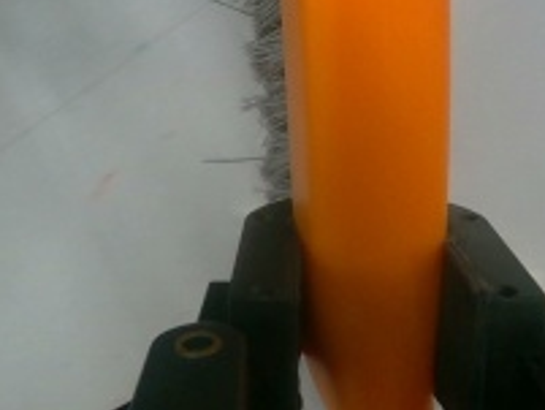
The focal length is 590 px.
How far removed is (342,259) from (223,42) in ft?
0.510

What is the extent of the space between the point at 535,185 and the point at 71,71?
17.9 cm

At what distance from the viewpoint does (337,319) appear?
0.089 metres

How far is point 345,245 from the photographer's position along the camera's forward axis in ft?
0.283

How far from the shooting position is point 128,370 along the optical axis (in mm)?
206

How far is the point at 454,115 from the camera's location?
19.1 cm

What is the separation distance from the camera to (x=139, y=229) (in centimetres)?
21.6

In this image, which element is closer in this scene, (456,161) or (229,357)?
(229,357)

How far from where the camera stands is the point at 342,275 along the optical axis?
0.286 feet

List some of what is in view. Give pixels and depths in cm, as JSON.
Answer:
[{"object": "hand brush", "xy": [364, 55], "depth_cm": 8.0}]

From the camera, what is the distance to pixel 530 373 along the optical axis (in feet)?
0.240

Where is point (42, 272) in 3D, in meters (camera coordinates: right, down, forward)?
(-0.086, 0.025, 0.224)

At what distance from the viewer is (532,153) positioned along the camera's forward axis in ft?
0.593

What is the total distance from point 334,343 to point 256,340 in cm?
1.8

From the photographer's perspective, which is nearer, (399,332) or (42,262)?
(399,332)

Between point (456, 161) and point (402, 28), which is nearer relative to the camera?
point (402, 28)

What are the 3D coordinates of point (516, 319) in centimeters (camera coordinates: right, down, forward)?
(3.1, 1.5, 7.3)

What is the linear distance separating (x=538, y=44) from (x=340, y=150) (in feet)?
0.450
